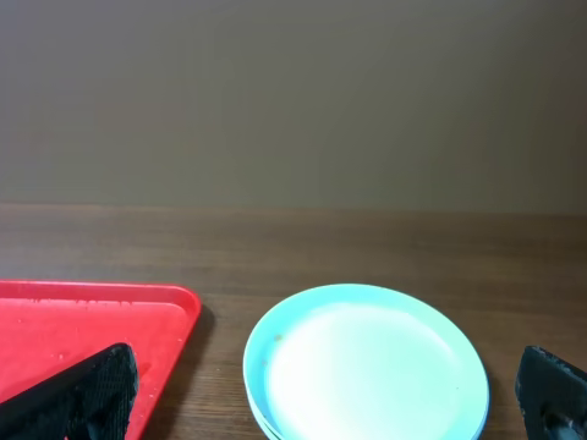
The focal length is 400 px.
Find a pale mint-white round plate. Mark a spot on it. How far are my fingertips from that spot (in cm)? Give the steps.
Where the fingertips would meet: pixel (325, 364), depth: about 9.5 cm
Pale mint-white round plate: pixel (363, 372), depth: about 32.3 cm
Ahead = object depth - fingertip depth = 32.3 - 9.5 = 22.8 cm
Right of the fingertips: about 3.1 cm
Down from the fingertips: about 9.1 cm
Distance = sqrt(ahead^2 + right^2 + down^2) = sqrt(22.8^2 + 3.1^2 + 9.1^2) = 24.7 cm
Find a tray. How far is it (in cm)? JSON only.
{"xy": [21, 328], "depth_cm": 37.1}
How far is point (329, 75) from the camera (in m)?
0.551
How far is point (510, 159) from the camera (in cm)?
59.5
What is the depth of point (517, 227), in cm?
58.4
